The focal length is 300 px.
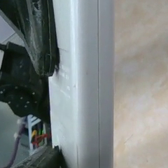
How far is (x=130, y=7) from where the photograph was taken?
1.897 ft

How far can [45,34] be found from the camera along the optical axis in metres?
0.130

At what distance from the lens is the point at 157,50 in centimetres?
48.3

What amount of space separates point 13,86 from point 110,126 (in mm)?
342

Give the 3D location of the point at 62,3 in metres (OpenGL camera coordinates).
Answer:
(-0.007, 0.029, -0.117)

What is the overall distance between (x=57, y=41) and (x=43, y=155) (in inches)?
1.88

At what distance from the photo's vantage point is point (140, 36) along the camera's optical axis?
20.70 inches

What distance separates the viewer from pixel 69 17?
0.111 m

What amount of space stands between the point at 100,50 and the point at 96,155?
0.135 feet

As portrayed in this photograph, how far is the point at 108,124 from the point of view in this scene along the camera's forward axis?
11.8 cm

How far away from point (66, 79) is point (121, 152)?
33.4 cm

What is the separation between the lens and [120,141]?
1.465 feet

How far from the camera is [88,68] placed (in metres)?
0.111

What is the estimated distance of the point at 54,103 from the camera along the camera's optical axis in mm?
147

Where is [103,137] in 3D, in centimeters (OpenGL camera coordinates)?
(0.8, -2.1, -11.8)

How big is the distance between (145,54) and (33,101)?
0.633 feet

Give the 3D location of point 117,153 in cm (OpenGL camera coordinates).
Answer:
(4.9, -10.3, -44.0)

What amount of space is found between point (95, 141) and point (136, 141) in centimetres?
32.4
